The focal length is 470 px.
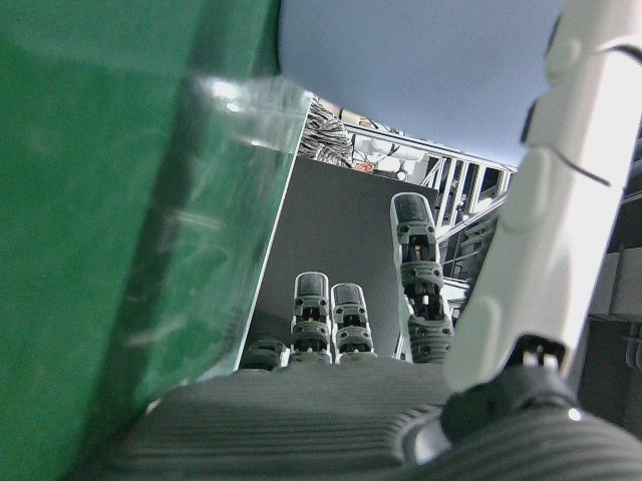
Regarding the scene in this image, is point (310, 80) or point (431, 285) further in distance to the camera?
point (431, 285)

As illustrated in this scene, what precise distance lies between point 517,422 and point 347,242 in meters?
0.51

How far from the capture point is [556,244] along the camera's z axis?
67mm

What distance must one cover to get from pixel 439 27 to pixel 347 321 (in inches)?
6.16

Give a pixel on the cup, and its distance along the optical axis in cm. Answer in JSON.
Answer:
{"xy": [430, 71], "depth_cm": 10.9}

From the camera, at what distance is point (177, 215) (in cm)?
8.9

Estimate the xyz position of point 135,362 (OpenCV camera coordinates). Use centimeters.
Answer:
(-3.6, 2.3, 9.0)

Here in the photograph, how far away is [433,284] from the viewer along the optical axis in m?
0.19

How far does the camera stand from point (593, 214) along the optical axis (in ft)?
0.22

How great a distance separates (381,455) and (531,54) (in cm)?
8.3

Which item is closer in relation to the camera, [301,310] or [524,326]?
[524,326]

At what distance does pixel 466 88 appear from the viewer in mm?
107

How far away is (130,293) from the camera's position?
7.8 centimetres

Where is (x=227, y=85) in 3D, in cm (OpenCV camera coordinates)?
(-2.0, -3.3, 9.6)

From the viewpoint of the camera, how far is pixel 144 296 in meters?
0.09

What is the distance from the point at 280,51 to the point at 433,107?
0.153ft

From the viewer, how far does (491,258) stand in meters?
0.07

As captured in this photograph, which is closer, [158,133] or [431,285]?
[158,133]
